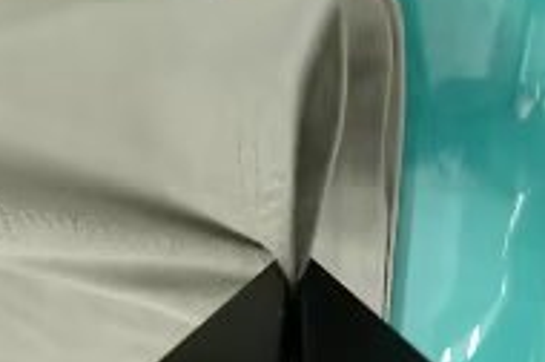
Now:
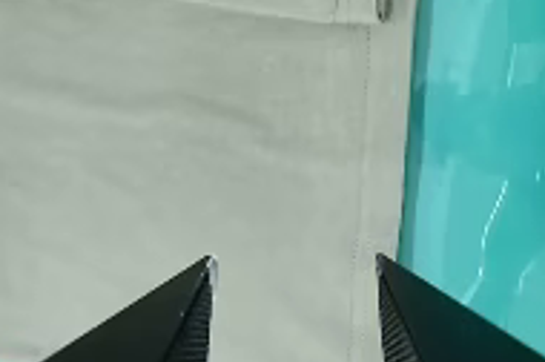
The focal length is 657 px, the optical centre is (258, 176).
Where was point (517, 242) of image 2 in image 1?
out of view
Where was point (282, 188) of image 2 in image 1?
out of view
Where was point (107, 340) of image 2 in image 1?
on the gripper
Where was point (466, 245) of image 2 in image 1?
out of view
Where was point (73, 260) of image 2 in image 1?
out of view
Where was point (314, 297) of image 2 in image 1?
out of view
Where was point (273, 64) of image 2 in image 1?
out of view
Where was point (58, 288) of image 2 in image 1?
out of view
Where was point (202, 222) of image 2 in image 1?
out of view
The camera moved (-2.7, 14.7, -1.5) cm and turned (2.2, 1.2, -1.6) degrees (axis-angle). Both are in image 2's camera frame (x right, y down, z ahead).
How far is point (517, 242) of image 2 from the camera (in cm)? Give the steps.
Match in image 1: out of view, so can't triangulate
Depth ≈ 29.4 cm
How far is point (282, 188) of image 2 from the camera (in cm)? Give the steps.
Match in image 1: out of view, so can't triangulate
Depth ≈ 32.3 cm
